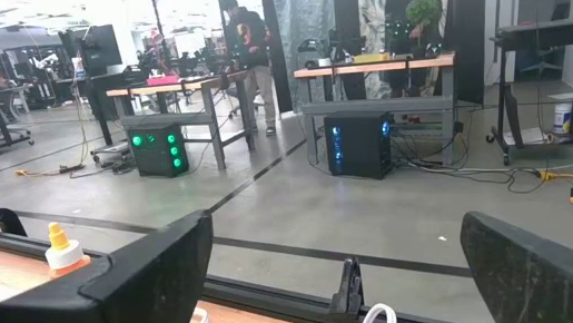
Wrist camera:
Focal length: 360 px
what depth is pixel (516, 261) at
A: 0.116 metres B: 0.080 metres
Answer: B
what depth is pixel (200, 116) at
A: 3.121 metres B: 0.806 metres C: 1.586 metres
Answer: A
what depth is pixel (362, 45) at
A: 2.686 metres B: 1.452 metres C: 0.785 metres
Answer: A
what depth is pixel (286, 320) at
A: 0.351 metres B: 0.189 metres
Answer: A
